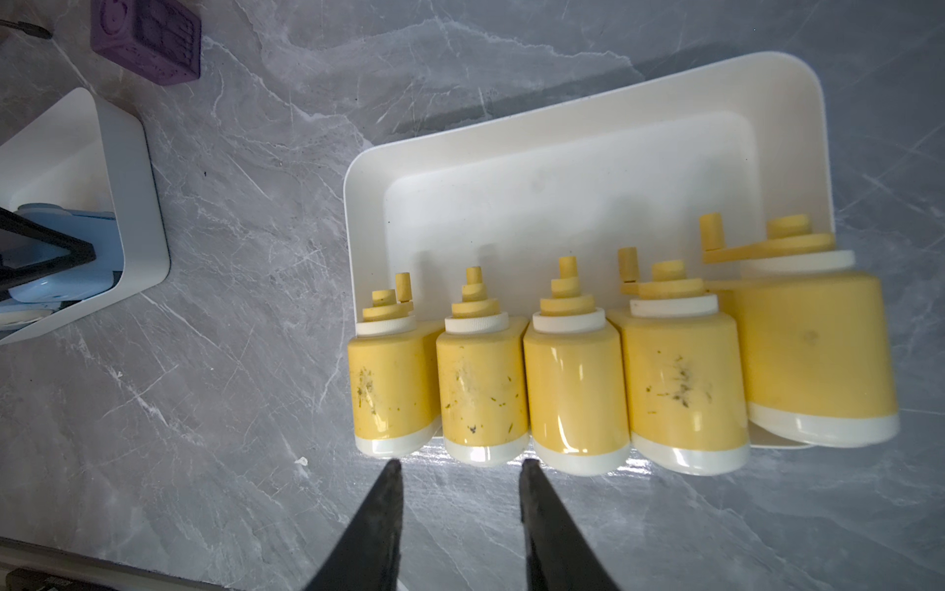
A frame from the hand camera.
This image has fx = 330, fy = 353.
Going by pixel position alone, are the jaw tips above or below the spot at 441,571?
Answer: In the shot, the jaw tips are above the spot at 441,571.
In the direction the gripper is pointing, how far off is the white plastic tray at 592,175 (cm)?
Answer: About 17.2 centimetres along the axis.
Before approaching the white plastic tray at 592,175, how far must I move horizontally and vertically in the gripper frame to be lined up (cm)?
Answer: The gripper should go 8.6 centimetres to the right and 5.1 centimetres up.
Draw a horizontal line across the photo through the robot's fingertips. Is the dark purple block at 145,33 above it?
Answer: Yes.
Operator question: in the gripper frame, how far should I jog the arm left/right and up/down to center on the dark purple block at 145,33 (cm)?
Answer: To center the dark purple block at 145,33 on the tool axis, the gripper moves 27.9 centimetres to the left and 14.5 centimetres up.
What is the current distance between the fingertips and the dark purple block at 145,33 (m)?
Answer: Looks like 0.424 metres.
